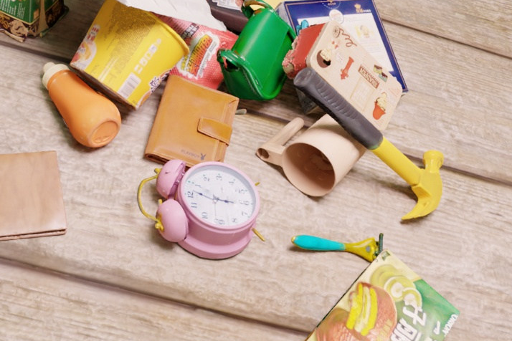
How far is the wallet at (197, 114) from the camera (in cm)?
90.1
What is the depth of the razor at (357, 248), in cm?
84.4
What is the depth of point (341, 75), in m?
0.912
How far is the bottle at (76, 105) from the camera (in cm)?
87.2
